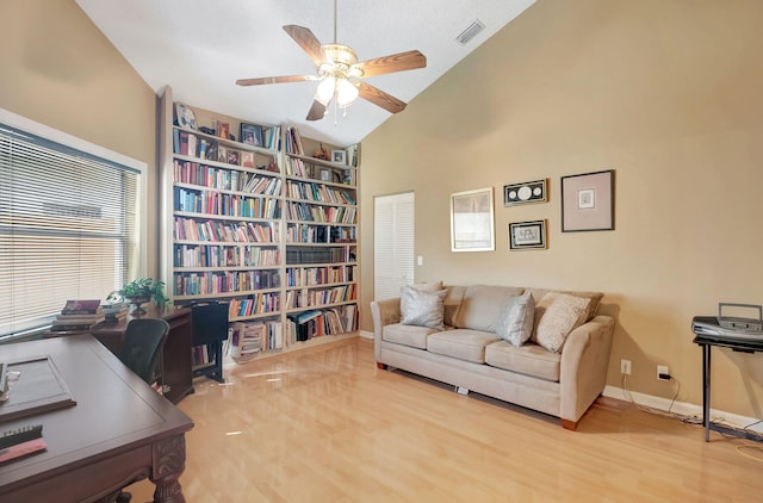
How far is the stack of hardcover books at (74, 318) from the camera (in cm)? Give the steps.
Opposite edges: (52, 322), (104, 319)
Real size ≈ 33.7 cm
Size in pixels = √((104 − 52)² + (322 − 319)²) = 52 px
Focal length ≈ 330 px
Depth = focal length × real size ÷ size in pixels = 330 × 33.7 ÷ 52 = 213.9 cm
